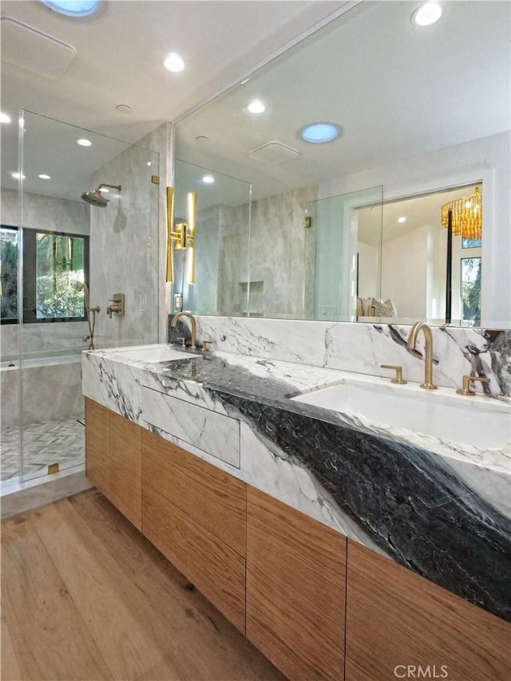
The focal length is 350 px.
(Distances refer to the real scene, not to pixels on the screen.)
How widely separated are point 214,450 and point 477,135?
1.26 meters

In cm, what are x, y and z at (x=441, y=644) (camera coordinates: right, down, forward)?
(33, 54, 63)

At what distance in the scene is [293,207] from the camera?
167 cm

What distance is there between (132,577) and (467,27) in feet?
7.54

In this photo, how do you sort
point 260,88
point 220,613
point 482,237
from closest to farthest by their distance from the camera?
point 482,237 < point 220,613 < point 260,88

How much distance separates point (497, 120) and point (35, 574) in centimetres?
232

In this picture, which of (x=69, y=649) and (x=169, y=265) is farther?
(x=169, y=265)

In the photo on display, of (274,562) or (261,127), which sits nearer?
(274,562)

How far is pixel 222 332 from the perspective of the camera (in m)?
1.95

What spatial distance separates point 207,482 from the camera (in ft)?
3.68

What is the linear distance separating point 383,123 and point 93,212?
2.35 m

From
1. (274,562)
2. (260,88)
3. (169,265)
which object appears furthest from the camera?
(169,265)

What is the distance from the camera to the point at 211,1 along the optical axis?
1.38 m

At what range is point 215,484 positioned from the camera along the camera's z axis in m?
1.09

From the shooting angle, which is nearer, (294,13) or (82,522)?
(294,13)

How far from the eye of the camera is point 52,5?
1.41 metres

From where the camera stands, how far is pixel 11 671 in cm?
106

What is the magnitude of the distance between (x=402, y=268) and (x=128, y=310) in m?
2.01

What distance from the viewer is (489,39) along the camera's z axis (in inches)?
42.8

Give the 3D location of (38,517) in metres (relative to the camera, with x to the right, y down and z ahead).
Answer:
(-1.13, 0.92, 1.84)

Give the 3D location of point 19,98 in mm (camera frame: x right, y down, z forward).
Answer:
(-1383, -1421, 2074)

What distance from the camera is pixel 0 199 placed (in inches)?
124

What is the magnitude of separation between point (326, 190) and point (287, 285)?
45cm
